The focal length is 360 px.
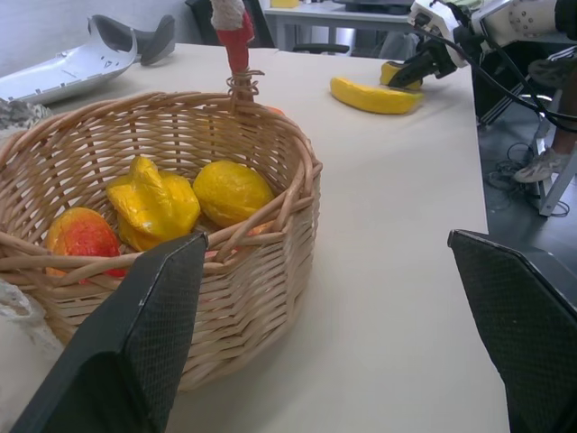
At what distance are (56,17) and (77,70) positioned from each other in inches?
4.91

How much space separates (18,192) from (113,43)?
0.572 meters

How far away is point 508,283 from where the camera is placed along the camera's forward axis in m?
0.075

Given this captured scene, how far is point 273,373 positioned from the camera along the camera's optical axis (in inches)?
8.30

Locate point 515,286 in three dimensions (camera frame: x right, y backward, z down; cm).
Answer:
(4.7, -7.3, 1.4)

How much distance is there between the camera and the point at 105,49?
664mm

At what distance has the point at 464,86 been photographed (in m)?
0.620

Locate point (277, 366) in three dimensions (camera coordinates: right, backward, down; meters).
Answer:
(-0.006, -0.214, 0.089)

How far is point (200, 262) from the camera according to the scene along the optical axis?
9.8 centimetres

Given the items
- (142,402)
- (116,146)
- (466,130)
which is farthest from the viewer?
(466,130)

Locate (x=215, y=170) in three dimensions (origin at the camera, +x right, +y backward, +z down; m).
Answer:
(-0.060, -0.293, -0.039)

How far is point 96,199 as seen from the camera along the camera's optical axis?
10.88 inches

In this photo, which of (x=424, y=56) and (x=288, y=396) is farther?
(x=424, y=56)

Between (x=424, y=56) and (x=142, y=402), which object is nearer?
(x=142, y=402)

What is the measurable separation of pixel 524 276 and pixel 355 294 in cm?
19.7

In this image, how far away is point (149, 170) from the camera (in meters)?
0.247

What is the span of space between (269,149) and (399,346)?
17.8 cm

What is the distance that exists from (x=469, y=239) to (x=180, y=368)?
0.078 metres

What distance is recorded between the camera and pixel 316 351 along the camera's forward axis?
22.4 centimetres

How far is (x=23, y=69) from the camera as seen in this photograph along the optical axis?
62.3 cm

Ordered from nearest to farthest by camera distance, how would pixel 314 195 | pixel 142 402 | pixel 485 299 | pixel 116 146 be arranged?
pixel 142 402, pixel 485 299, pixel 314 195, pixel 116 146

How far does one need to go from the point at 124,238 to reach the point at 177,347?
20.0 cm

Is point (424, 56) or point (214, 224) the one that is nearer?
point (214, 224)
